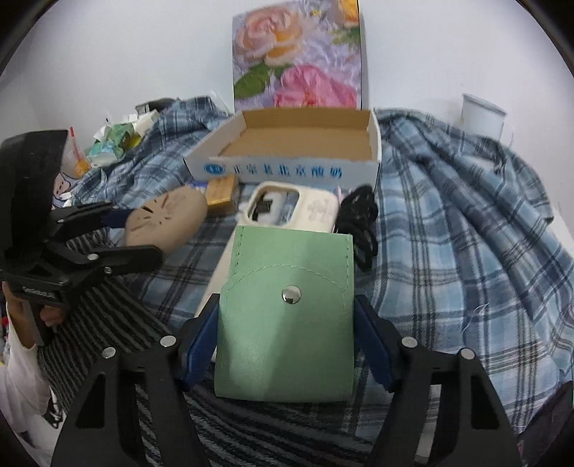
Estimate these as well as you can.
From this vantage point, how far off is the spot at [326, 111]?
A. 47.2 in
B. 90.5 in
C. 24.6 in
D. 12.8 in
D

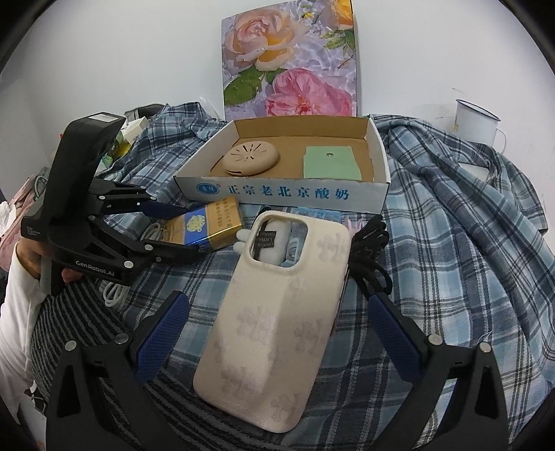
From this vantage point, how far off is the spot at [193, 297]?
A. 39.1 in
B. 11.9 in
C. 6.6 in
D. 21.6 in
C

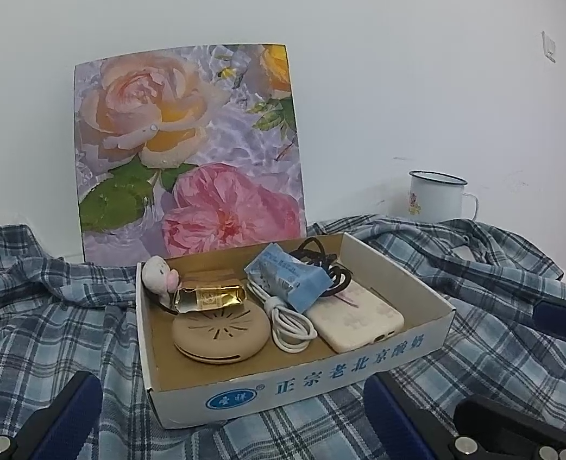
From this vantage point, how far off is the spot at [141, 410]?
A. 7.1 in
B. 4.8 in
A

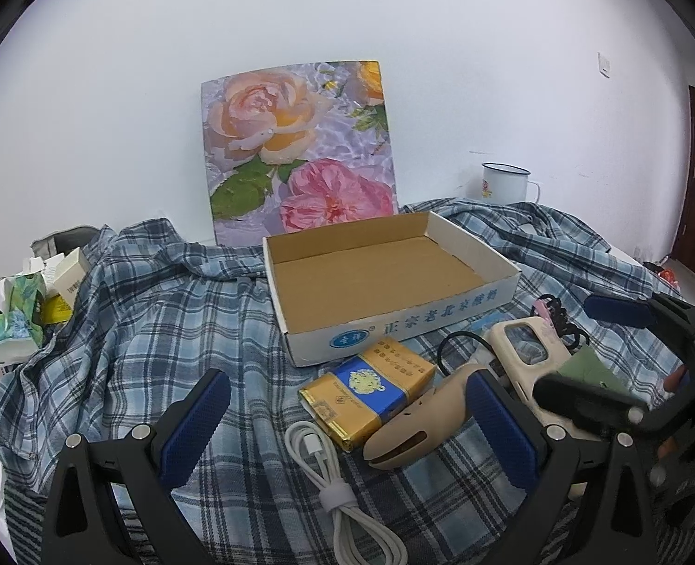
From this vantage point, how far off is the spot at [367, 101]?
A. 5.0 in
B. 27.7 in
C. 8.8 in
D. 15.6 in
D

